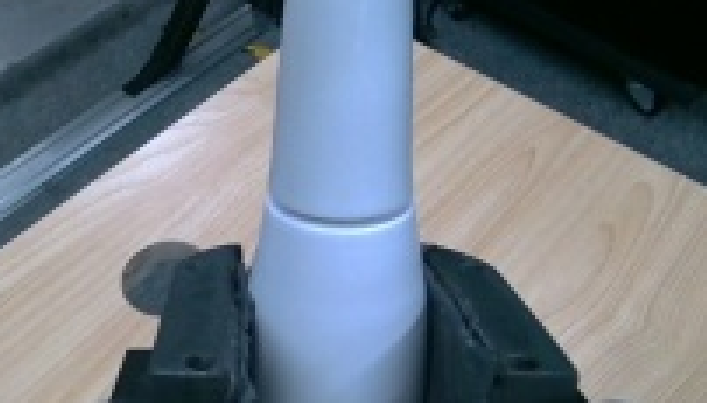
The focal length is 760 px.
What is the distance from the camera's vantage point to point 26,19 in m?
1.479

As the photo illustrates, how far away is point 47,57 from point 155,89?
254mm

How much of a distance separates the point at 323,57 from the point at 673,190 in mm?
418

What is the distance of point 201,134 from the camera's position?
46.7cm

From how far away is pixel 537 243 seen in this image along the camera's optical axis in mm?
428

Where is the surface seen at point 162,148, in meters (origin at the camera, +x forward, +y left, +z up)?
(0.458, 0.117, 0.032)

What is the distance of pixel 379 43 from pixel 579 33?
51.80 inches

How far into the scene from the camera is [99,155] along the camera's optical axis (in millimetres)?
1246

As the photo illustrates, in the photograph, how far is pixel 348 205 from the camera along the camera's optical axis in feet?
0.279

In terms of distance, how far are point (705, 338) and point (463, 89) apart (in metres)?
0.206

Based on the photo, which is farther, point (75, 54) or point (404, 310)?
point (75, 54)

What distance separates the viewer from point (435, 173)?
0.458 m

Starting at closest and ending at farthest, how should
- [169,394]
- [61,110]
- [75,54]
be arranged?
[169,394] → [61,110] → [75,54]

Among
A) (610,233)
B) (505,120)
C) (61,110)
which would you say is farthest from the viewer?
(61,110)

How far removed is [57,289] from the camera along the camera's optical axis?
0.385 m

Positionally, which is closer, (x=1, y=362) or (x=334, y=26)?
(x=334, y=26)

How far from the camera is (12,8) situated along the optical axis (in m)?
1.498

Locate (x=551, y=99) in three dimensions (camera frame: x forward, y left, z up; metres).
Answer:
(1.466, -0.353, 0.182)

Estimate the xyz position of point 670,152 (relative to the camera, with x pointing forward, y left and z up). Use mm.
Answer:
(1384, -531, 80)

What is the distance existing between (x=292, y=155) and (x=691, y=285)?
0.379 meters

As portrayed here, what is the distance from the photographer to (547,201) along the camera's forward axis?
0.449 m

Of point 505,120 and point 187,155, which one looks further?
point 505,120

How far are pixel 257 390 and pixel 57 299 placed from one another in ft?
1.058
